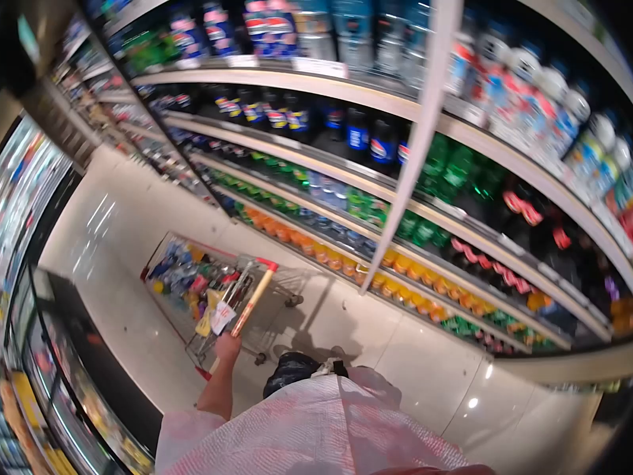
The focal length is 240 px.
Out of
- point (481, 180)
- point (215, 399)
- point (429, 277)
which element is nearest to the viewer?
point (215, 399)

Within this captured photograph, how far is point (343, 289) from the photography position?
1745 millimetres

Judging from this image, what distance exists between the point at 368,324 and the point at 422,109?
1597 mm

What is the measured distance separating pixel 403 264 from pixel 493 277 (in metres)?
0.467

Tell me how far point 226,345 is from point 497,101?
95.0cm

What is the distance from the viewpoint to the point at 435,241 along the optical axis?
0.853 meters

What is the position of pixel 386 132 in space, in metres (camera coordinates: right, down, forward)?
(0.170, -0.248, 0.522)

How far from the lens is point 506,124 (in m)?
0.300

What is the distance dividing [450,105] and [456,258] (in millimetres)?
629

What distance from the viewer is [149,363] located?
147.2 cm

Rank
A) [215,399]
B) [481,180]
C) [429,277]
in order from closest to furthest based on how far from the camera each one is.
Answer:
1. [215,399]
2. [481,180]
3. [429,277]

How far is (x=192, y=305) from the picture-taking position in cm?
121.8

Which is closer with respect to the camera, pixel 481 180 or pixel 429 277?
pixel 481 180

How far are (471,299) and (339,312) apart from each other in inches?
37.04

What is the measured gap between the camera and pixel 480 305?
955 mm

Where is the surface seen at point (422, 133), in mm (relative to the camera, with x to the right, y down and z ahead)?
(180, -173, 353)

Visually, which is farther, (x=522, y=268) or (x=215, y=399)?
(x=522, y=268)

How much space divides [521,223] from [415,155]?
1.321ft

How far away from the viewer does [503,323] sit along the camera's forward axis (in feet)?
3.137

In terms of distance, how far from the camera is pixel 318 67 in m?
0.410

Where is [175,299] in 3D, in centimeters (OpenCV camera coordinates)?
(-74.1, 32.8, 109.9)

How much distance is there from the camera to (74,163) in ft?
9.636
